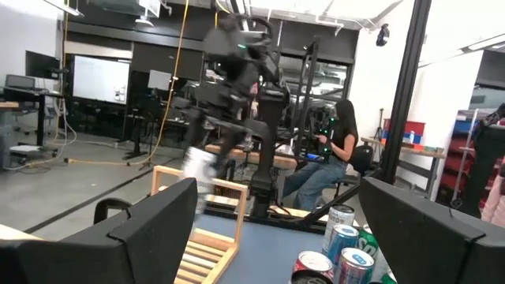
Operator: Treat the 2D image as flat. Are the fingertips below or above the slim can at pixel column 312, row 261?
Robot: In the 2D image, the fingertips are above the slim can at pixel column 312, row 261.
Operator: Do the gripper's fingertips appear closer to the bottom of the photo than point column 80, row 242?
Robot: No.
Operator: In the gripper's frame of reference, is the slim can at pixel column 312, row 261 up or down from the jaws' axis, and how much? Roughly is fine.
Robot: For the arm to point straight at the slim can at pixel column 312, row 261, its up/down shift in gripper coordinates is 27 cm down.
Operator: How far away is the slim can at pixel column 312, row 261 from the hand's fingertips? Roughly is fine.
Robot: The fingertips are 36 cm from the slim can at pixel column 312, row 261.
